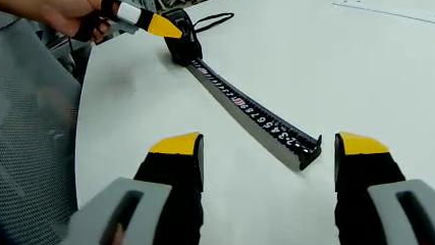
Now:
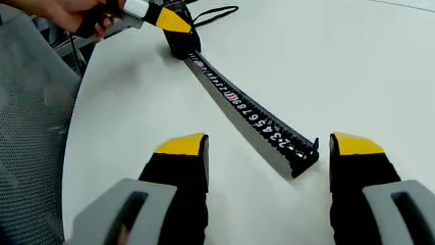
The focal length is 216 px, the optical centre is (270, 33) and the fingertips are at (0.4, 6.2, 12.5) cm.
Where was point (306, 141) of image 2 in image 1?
[310, 138]
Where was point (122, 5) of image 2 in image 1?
[116, 11]
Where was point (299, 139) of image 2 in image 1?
[304, 137]
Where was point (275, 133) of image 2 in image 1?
[282, 132]
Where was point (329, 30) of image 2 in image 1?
[322, 37]
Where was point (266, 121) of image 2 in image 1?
[273, 123]
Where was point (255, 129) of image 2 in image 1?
[264, 130]
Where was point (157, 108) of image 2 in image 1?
[164, 113]
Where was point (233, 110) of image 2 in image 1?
[242, 114]
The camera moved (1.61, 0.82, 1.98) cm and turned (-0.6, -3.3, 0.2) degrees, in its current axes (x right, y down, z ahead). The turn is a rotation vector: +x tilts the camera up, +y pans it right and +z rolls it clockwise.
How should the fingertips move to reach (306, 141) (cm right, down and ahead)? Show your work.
Same point in image 1: (310, 138)
Lens distortion: too large to triangulate
Depth by eye ~ 13.1 cm
Right of the camera ~ 2.4 cm
Down from the camera ~ 7.3 cm
Offset = (right, down, depth) - fingertips = (2.4, 7.3, 13.1) - (0.4, 6.2, 12.5) = (2.0, 1.1, 0.6) cm
Would the fingertips close on that exact spot? maybe
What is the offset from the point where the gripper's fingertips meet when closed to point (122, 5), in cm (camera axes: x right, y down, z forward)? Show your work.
Same point in image 1: (116, 11)
Lens distortion: too large to triangulate
Depth by eye ~ 23.8 cm
Right of the camera ~ -19.8 cm
Down from the camera ~ -3.7 cm
Offset = (right, down, depth) - fingertips = (-19.8, -3.7, 23.8) - (0.4, 6.2, 12.5) = (-20.2, -9.9, 11.3) cm
Would the fingertips close on that exact spot? no
